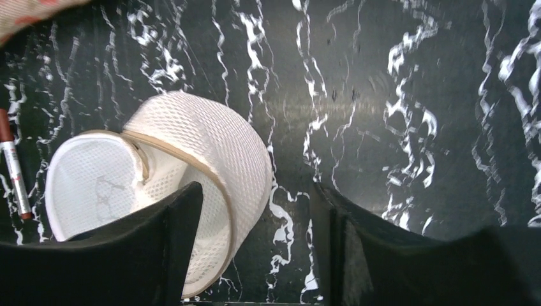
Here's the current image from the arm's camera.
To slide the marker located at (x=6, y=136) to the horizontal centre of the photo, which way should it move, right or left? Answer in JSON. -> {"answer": "right"}
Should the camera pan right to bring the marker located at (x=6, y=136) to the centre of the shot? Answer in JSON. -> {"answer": "no"}
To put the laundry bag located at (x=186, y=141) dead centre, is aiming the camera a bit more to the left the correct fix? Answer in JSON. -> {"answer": "yes"}
